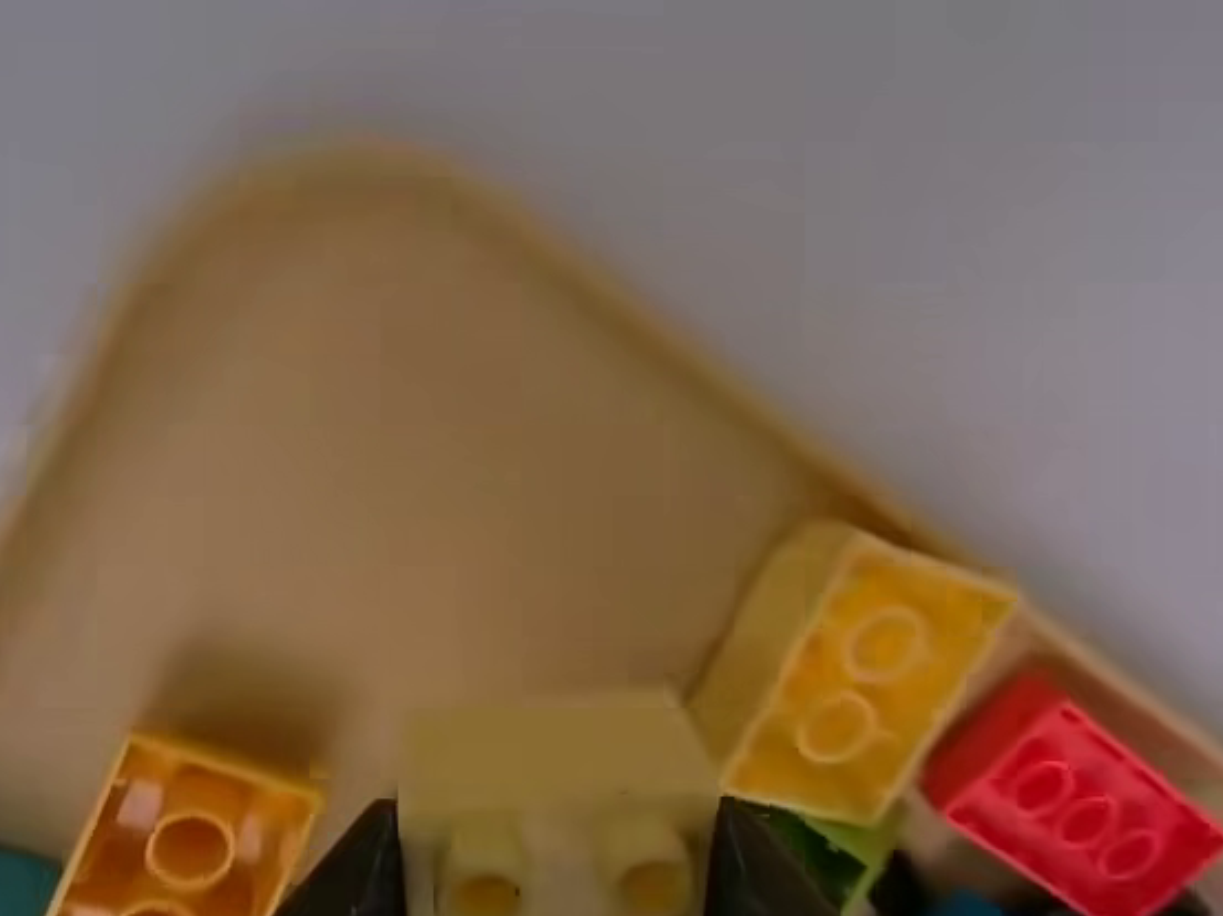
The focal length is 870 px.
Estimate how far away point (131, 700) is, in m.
0.146
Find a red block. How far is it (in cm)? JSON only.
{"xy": [1031, 779], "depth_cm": 16.7}
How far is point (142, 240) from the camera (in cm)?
11.9
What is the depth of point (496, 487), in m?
0.141
